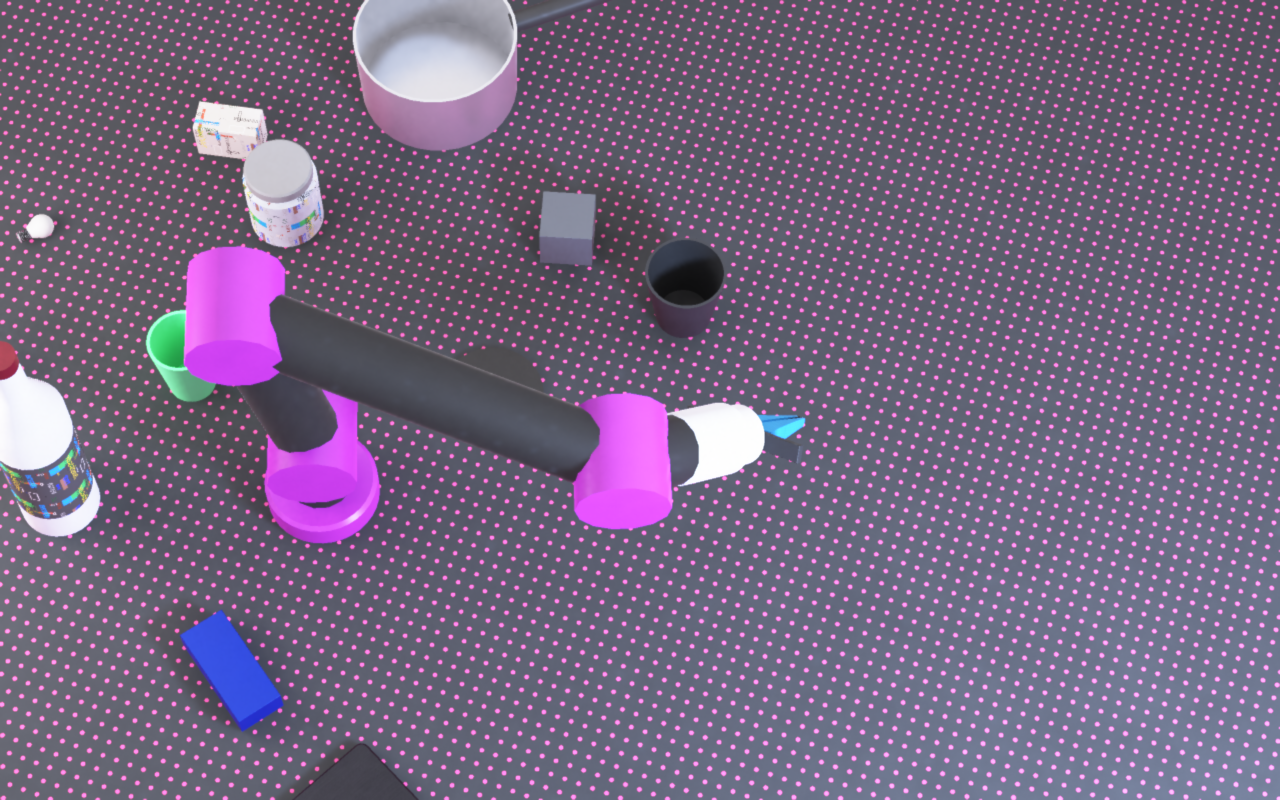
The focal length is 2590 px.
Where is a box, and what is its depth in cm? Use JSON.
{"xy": [228, 130], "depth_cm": 268.1}
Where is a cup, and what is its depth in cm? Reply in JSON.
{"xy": [685, 285], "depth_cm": 264.9}
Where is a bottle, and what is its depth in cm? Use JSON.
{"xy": [42, 453], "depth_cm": 237.0}
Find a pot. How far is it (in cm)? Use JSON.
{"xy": [444, 65], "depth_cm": 277.7}
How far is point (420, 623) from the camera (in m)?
2.488
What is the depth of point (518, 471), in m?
2.563
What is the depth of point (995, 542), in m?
2.537
